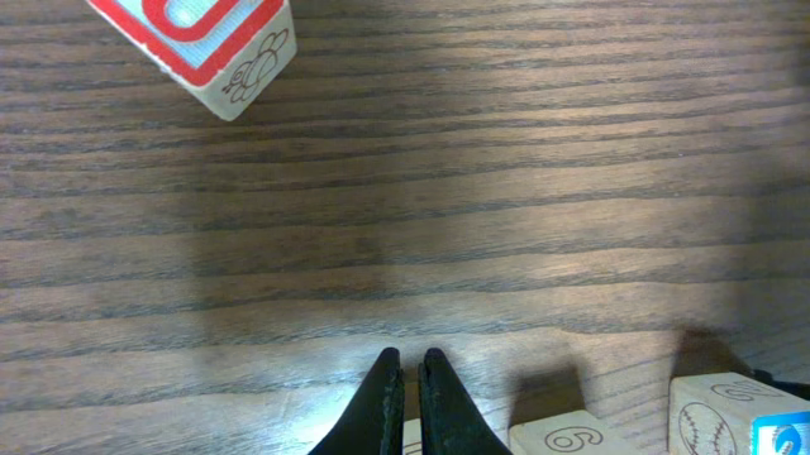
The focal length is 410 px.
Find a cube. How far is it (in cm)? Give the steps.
Position in the image: (566, 434)
Endpoints: (509, 432), (615, 432)
Size in the image = 615 - 509 = 106 px
True size ≈ 3.2 cm
Depth = focal length * true size / size in the image = 410 * 3.2 / 106 = 12.4 cm
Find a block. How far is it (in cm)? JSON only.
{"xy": [218, 42], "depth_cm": 8.6}
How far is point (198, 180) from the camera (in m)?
0.113
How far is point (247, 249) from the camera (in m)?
0.117
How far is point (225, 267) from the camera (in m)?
0.115
